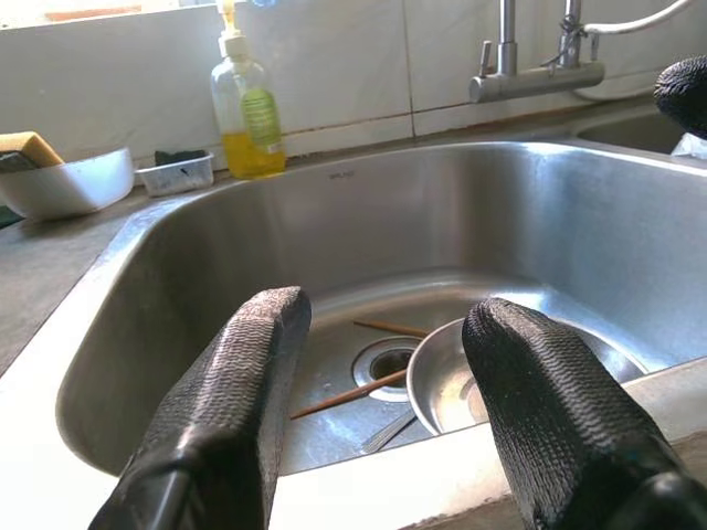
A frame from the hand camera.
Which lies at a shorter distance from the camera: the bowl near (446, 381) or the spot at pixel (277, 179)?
The bowl near (446, 381) is nearer the lens.

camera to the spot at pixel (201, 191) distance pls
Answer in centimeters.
That's 49.1 centimeters.

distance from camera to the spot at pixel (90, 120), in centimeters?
Close to 52.3 centimeters.

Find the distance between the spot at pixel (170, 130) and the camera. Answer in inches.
Approximately 21.4 inches.

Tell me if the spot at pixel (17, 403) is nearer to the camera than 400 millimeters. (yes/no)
Yes.

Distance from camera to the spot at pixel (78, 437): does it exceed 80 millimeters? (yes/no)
Yes.

